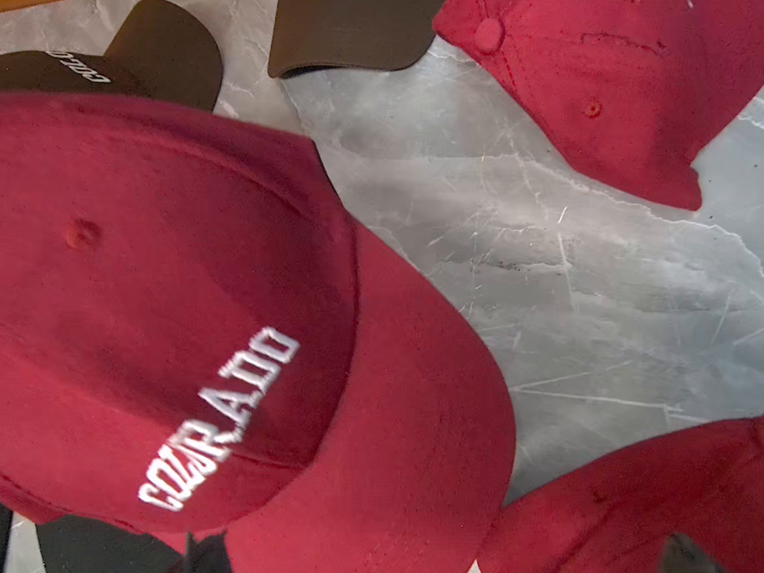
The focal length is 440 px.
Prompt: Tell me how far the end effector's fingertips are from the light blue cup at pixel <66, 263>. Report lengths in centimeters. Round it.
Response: Not visible

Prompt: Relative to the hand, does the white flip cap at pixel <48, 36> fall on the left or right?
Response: Not visible

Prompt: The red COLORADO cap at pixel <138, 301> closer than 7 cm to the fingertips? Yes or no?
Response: No

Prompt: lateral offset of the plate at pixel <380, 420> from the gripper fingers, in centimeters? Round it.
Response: Not in this picture

